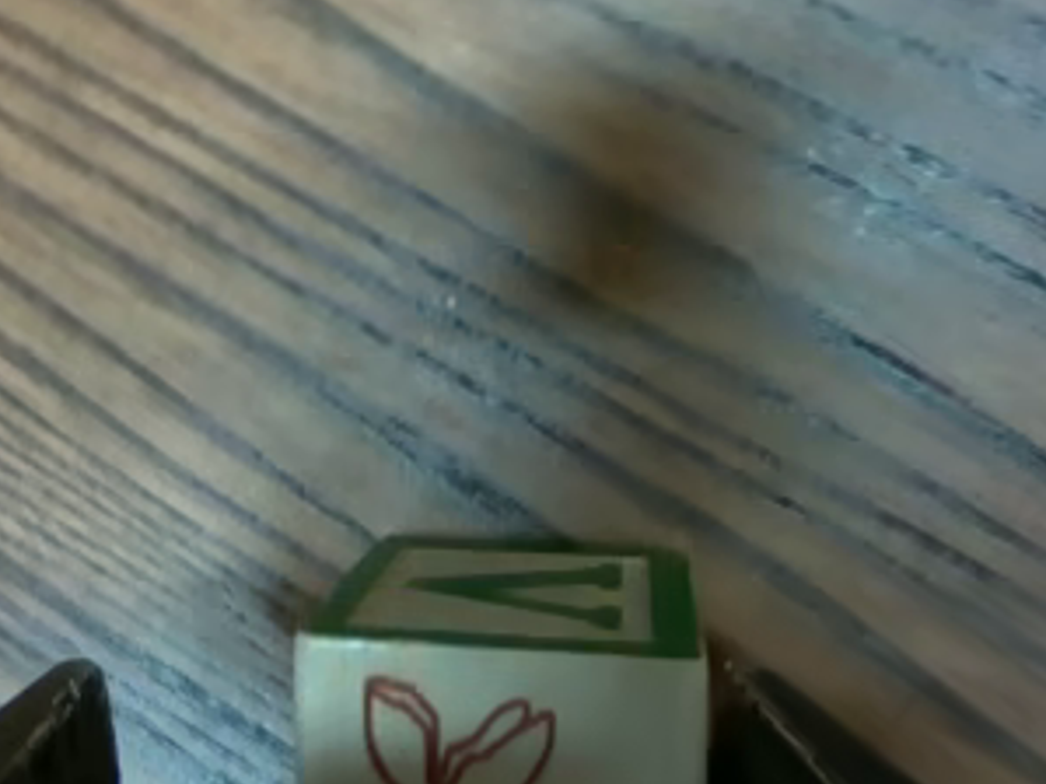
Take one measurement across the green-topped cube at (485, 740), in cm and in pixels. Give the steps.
Physical span ~ 2.9 cm
Endpoints: (299, 740), (708, 740)
Span in pixels = 708 - 299 = 409 px
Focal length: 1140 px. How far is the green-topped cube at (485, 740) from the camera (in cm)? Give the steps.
Distance from the camera = focal length * physical span / span in pixels = 1140 * 2.9 / 409 = 8.1 cm
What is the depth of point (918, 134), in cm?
10.3
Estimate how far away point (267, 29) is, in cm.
11.5
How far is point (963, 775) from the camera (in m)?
0.103
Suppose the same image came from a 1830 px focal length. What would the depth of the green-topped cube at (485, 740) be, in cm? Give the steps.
Distance from the camera = focal length * physical span / span in pixels = 1830 * 2.9 / 409 = 13.0 cm
